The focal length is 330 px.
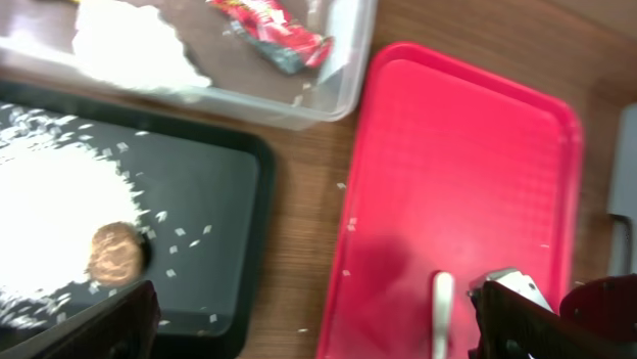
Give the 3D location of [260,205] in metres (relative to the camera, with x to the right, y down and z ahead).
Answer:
(-0.052, 0.023, 0.301)

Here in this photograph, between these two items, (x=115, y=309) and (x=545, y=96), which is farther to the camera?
(x=545, y=96)

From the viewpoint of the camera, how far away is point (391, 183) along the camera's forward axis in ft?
1.14

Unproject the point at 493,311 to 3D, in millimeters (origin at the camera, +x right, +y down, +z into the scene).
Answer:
(47, 35, 87)

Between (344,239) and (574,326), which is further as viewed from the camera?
(344,239)

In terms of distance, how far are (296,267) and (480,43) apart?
33.9cm

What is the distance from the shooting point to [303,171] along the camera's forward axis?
0.32m

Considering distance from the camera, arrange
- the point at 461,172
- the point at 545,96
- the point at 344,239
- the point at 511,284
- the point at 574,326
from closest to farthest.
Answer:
the point at 574,326 → the point at 511,284 → the point at 344,239 → the point at 461,172 → the point at 545,96

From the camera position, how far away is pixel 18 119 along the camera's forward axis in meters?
0.26

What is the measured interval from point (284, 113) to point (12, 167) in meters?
0.21

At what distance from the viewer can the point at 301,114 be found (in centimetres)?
22.6

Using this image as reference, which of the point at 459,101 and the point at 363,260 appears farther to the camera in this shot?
the point at 459,101

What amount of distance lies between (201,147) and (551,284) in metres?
0.43

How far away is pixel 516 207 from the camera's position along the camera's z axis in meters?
0.39

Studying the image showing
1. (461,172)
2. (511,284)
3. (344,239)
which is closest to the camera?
(511,284)

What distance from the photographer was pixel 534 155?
406mm

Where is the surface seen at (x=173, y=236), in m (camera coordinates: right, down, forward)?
(-0.124, 0.049, 0.282)

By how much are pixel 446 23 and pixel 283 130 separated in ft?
0.78

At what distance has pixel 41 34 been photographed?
0.27 m

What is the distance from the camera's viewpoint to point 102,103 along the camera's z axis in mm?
263

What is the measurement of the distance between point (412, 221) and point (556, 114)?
0.25m

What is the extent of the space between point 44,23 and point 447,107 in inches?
15.18

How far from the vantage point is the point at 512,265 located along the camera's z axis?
1.264 feet
